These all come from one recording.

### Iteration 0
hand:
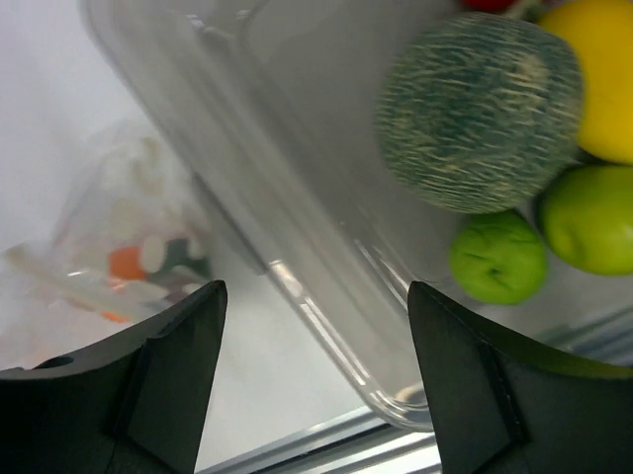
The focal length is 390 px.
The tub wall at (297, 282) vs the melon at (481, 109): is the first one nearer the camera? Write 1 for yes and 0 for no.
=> 0

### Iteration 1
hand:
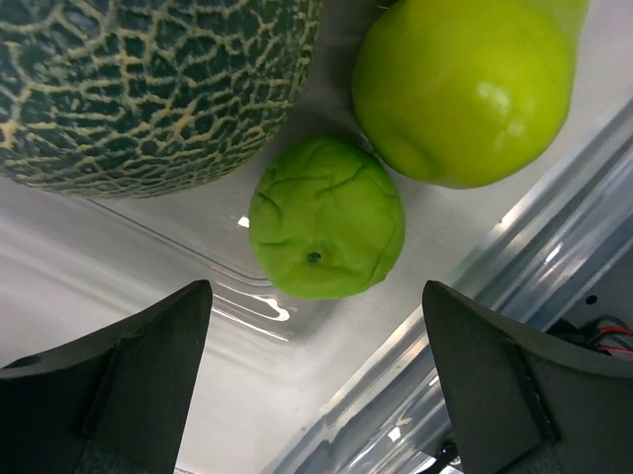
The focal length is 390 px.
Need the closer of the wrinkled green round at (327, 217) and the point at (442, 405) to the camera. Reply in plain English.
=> Between the wrinkled green round at (327, 217) and the point at (442, 405), the lens is nearest to the wrinkled green round at (327, 217).
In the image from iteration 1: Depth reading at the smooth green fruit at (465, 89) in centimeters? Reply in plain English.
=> In camera coordinates, the smooth green fruit at (465, 89) has a depth of 11.2 cm.

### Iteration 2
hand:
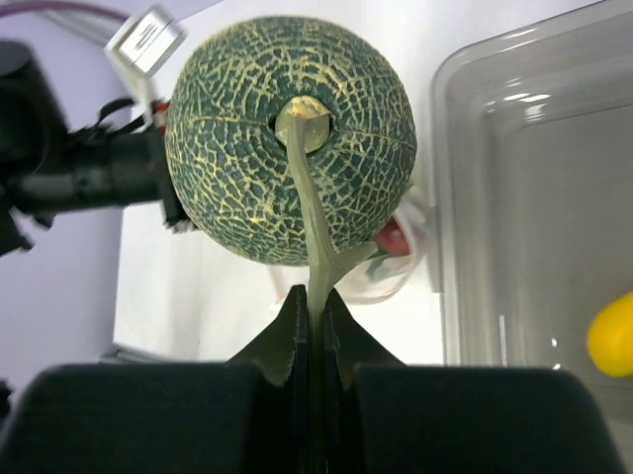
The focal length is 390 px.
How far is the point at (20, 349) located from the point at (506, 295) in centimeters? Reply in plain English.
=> distance from the point at (20, 349) to the point at (506, 295) is roughly 87.8 cm
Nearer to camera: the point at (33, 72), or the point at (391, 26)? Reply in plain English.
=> Depth-wise, of the point at (33, 72) and the point at (391, 26), the nearer is the point at (33, 72).

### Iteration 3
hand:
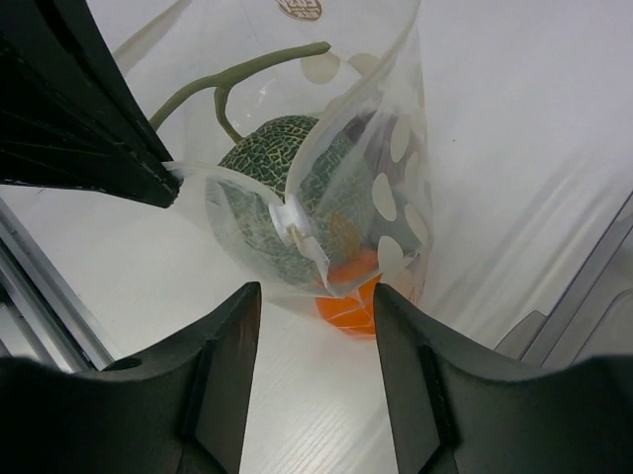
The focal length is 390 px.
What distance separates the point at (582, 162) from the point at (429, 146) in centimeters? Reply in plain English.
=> A string stretched from the point at (582, 162) to the point at (429, 146) would measure 14.4 cm.
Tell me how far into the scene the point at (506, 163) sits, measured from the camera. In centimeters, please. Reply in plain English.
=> The point at (506, 163) has a depth from the camera of 37.8 cm.

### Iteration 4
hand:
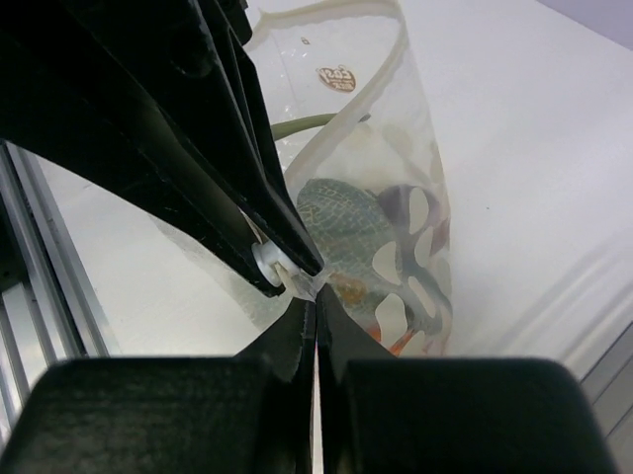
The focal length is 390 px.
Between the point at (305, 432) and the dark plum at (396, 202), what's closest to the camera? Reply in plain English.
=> In this photo, of the point at (305, 432) and the dark plum at (396, 202), the one closer to the camera is the point at (305, 432).
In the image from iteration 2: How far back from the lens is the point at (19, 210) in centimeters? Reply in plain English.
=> Along the camera's viewing axis, the point at (19, 210) is 27.9 cm out.
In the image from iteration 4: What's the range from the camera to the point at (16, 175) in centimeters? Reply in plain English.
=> Along the camera's viewing axis, the point at (16, 175) is 48.2 cm out.
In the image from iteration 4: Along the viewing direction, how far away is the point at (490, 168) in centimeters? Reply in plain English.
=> From where the picture was taken, the point at (490, 168) is about 42.6 cm away.
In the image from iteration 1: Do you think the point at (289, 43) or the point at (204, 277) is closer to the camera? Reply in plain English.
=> The point at (289, 43) and the point at (204, 277) differ in depth, and the closer of them is the point at (289, 43).
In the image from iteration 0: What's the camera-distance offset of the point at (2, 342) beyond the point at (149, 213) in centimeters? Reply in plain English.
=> Compared with the point at (149, 213), the point at (2, 342) is farther from the lens by 12.3 cm.
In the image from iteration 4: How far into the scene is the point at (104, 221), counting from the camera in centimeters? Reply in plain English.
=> The distance from the camera to the point at (104, 221) is 43.5 cm.
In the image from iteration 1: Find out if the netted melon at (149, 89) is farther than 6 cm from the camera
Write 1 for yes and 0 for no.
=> 1
